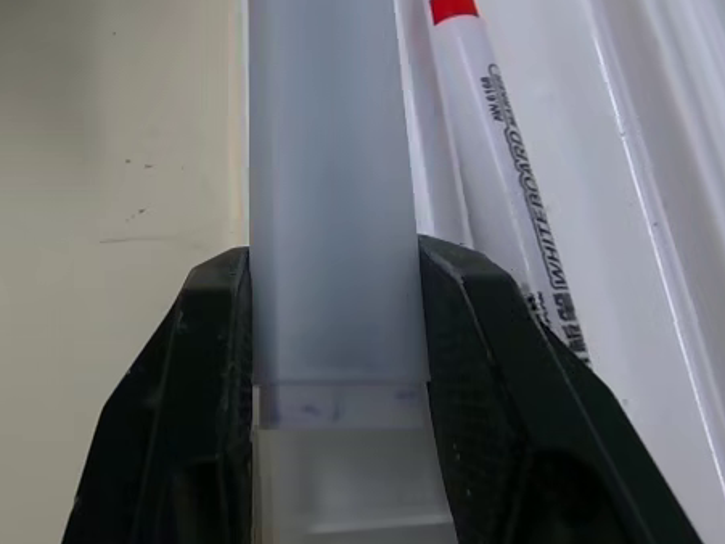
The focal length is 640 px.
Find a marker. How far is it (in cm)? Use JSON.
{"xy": [510, 224], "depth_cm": 13.0}
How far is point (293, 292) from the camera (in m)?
0.088
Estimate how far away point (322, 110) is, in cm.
9.7
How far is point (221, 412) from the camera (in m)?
0.064
